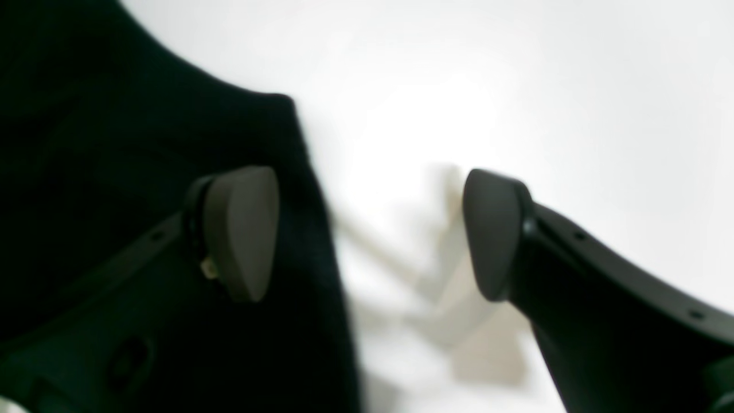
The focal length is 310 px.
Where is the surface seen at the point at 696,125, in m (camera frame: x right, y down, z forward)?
(0.142, -0.035, 0.133)

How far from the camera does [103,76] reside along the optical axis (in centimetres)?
12.8

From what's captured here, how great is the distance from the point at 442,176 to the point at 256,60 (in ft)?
0.374

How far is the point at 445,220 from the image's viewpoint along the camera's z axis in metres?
0.142

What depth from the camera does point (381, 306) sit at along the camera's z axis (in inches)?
5.50

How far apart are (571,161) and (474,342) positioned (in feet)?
0.295

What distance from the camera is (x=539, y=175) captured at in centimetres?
14.0

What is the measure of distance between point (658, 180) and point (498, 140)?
0.068 meters

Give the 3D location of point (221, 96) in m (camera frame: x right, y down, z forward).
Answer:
(-0.059, -0.044, 0.126)

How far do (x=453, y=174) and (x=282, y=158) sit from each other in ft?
0.248

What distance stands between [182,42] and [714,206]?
266 mm

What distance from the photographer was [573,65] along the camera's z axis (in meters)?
0.143

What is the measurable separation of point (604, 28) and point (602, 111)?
3.9cm

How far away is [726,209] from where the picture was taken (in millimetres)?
128

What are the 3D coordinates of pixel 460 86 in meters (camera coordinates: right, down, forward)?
(0.044, -0.057, 0.149)

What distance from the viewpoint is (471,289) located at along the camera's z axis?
0.445ft

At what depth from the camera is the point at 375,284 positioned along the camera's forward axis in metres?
0.141

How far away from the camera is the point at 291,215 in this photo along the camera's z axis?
0.120 meters
